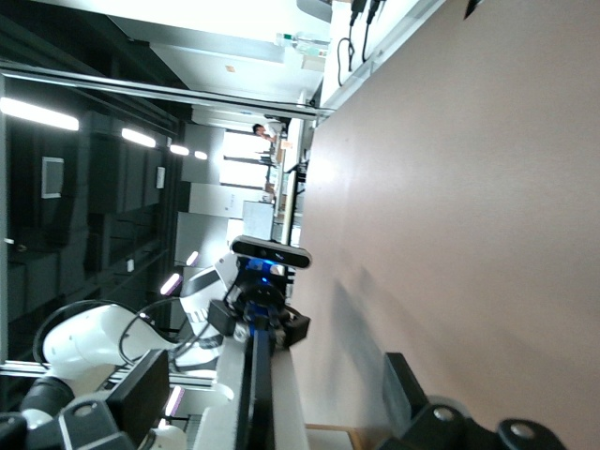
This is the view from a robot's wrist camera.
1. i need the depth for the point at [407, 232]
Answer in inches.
The point at [407, 232] sits about 15.7in away.
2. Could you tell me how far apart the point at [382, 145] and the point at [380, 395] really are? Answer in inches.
Roughly 13.0in.
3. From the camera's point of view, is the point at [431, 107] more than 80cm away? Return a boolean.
False
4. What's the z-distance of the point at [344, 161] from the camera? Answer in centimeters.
It's roughly 77.4cm from the lens.
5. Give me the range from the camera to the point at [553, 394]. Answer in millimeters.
Looks like 185mm.
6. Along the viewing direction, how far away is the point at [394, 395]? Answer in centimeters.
Depth: 12.8cm.
